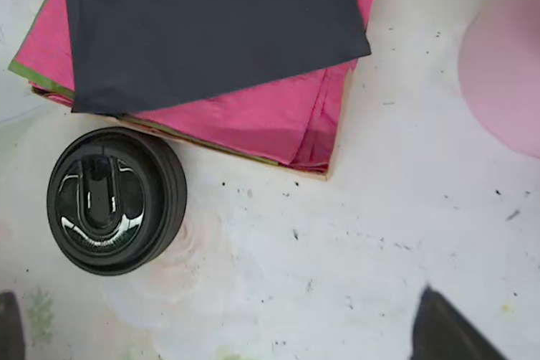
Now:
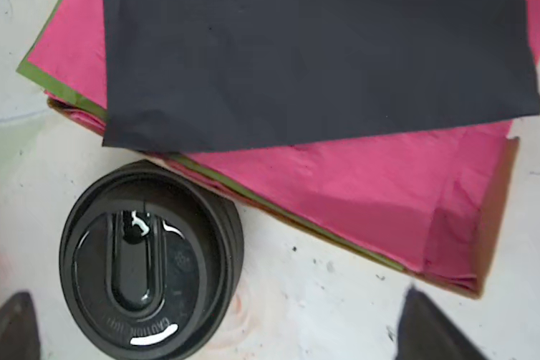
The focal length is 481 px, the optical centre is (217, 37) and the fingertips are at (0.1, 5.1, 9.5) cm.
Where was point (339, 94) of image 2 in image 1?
[236, 58]
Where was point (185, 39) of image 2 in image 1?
[127, 34]
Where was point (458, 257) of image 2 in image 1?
[320, 155]
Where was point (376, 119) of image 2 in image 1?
[261, 70]
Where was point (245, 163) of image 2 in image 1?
[174, 114]
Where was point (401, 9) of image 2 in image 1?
out of view
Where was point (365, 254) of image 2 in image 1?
[256, 160]
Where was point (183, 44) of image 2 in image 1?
[126, 38]
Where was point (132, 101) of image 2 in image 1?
[92, 82]
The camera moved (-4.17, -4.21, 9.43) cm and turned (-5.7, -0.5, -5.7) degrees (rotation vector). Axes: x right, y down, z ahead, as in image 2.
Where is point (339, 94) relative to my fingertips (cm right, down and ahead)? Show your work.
In image 1: (236, 58)
Lens distortion: small
Corrected for the turn = (236, 58) rotated by (5.7, 0.5, 5.7) degrees = (240, 12)
Parallax in x = 240 − 339 = -99 px
Pixels from centre = 240 − 217 = 23 px
Depth = (focal length × move right − pixels from centre × move ahead) ÷ parallax = (481 × (-4.17) − 23 × 9.43) ÷ (-99) = (-2005.77 − 216.89) ÷ (-99) = -2222.66 ÷ (-99) = 22.5 cm
Right of the camera ≈ 5.7 cm
Down from the camera ≈ 2.5 cm
Offset = (right, down, depth) − fingertips = (5.7, 2.5, 22.5) − (0.1, 5.1, 9.5) = (5.6, -2.6, 13.0) cm
Would closing now pinch that exact spot? no
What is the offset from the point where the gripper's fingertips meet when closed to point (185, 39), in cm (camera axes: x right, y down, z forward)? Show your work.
In image 1: (127, 34)
Lens distortion: small
Corrected for the turn = (127, 34) rotated by (5.7, 0.5, 5.7) degrees = (134, -23)
Parallax in y = -23 − 39 = -62 px
Pixels from centre = -23 − 37 = -60 px
Depth = (focal length × move down − pixels from centre × move ahead) ÷ parallax = (481 × (-4.21) − (-60) × 9.43) ÷ (-62) = (-2025.01 − (-565.8)) ÷ (-62) = -1459.21 ÷ (-62) = 23.5 cm
Right of the camera = (x − centre x) × depth ÷ focal length = (185 − 217) × 23.5 ÷ 481 = -1.6 cm
Down from the camera = (y − centre y) × depth ÷ focal length = (39 − 37) × 23.5 ÷ 481 = 0.1 cm
Offset = (right, down, depth) − fingertips = (-1.6, 0.1, 23.5) − (0.1, 5.1, 9.5) = (-1.7, -5.0, 14.0) cm
Would closing now pinch that exact spot? no
